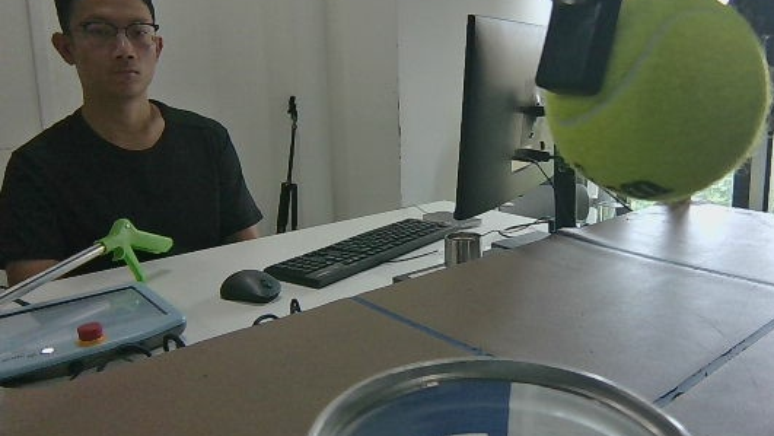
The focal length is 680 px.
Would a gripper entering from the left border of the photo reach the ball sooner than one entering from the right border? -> No.
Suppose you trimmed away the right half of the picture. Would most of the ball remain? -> No.
